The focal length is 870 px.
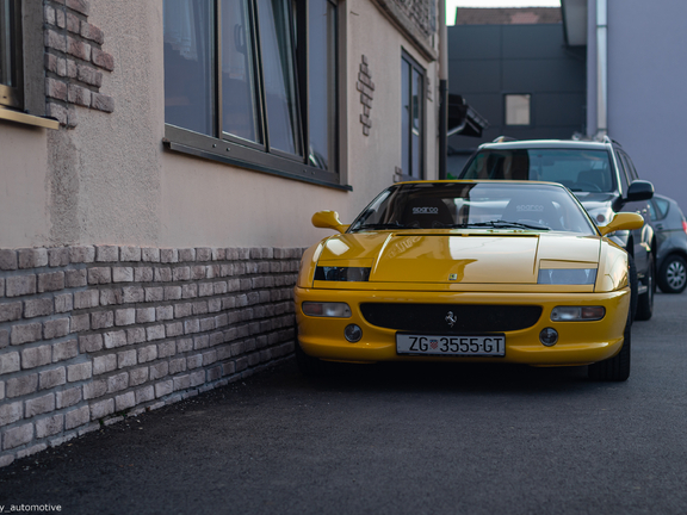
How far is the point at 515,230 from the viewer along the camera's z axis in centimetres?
578

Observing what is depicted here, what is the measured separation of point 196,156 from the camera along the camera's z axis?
5345mm

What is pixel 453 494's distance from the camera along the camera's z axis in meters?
3.10

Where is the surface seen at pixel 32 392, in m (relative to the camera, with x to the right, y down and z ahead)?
(-1.28, 0.56, 3.62)

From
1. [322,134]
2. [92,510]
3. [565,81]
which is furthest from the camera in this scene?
[565,81]

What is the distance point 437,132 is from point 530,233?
8654 millimetres

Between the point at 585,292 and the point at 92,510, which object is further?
the point at 585,292

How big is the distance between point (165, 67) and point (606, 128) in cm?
2251

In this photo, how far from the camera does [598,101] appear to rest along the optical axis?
1020 inches

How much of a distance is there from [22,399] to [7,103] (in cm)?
123

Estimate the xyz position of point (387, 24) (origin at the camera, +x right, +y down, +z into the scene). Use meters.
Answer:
(0.52, -2.78, 10.39)

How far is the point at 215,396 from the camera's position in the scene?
5.11 m

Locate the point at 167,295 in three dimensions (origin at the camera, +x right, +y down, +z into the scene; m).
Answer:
(-0.98, 0.21, 4.85)

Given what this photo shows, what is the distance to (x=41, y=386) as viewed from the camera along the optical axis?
12.0 ft

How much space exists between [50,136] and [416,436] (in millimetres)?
2129

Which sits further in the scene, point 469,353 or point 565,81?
point 565,81

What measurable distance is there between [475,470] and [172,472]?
3.90 ft

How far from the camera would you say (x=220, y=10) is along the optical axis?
592 centimetres

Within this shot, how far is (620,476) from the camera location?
3320 mm

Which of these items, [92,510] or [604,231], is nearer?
[92,510]

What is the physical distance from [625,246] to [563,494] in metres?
5.46

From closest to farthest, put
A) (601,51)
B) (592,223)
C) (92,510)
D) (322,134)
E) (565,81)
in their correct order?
(92,510) → (592,223) → (322,134) → (601,51) → (565,81)

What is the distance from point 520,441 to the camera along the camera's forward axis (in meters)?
3.89
